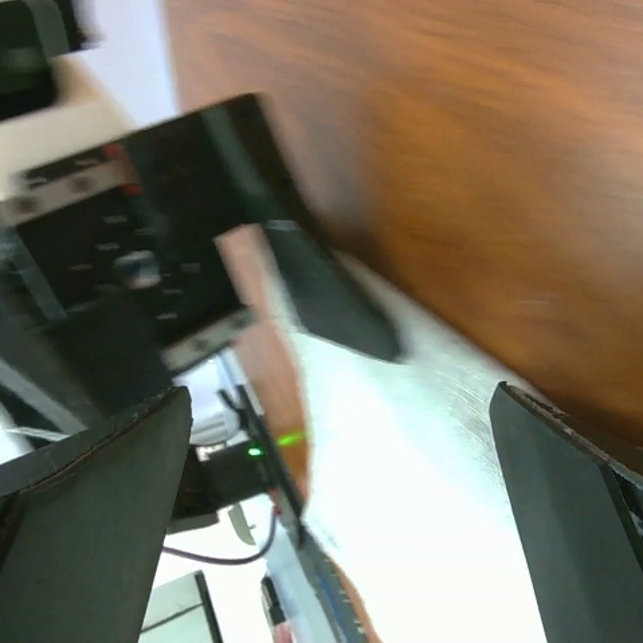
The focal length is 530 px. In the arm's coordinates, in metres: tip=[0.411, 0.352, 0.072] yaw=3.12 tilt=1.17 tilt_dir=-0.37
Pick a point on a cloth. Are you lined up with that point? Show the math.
Cloth: pixel (410, 510)
Spot straight below the gripper: (484, 352)
Gap right in the picture ~ -0.034 m
Gap up in the picture ~ -0.113 m
Picture right, in the arm's axes = (cos(yaw), sin(yaw)) = (cos(3.12), sin(3.12)) = (-1.000, 0.022)
Picture up, in the arm's axes = (-sin(yaw), cos(yaw)) = (-0.022, -1.000)
Move = gap right * picture right + gap up * picture up = -0.034 * (-1.000, 0.022) + (-0.113) * (-0.022, -1.000) = (0.036, 0.112) m
Target = tip + move = (0.411, 0.352) + (0.036, 0.112) = (0.447, 0.464) m
Length of the move = sqrt(0.036**2 + 0.112**2) = 0.118 m
Lined up (within 0.02 m)? 0.118 >= 0.02, so no
